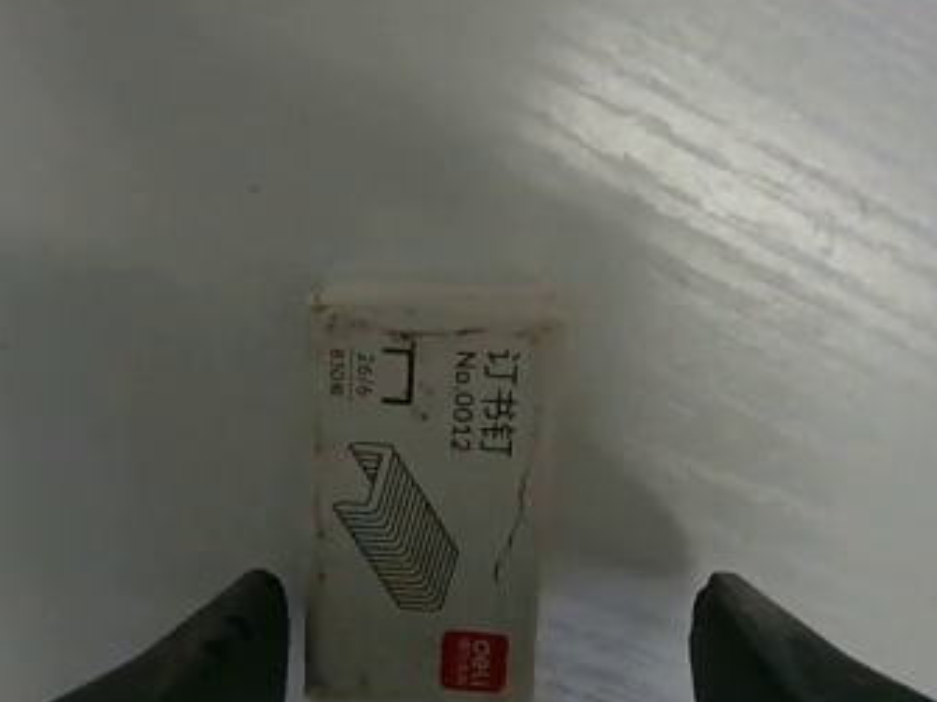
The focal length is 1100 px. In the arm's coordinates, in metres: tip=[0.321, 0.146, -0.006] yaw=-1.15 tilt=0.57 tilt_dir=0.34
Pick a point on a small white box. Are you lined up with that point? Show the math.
Small white box: pixel (437, 376)
Going straight down, the gripper lands at: (488, 596)
Error right in the image ≈ -0.006 m
Error up in the image ≈ 0.032 m
Image right, in the arm's axes = (cos(yaw), sin(yaw)) = (cos(-1.15), sin(-1.15)) = (0.408, -0.913)
Image up, in the arm's axes = (-sin(yaw), cos(yaw)) = (0.913, 0.408)
Move = error right · image right + error up · image up = -0.006 · (0.408, -0.913) + 0.032 · (0.913, 0.408) = (0.027, 0.019) m
Target = tip + move = (0.321, 0.146) + (0.027, 0.019) = (0.348, 0.165) m
Length of the move = √(0.027² + 0.019²) = 0.033 m
Lined up (within 0.02 m)? 0.033 ≥ 0.02, so no
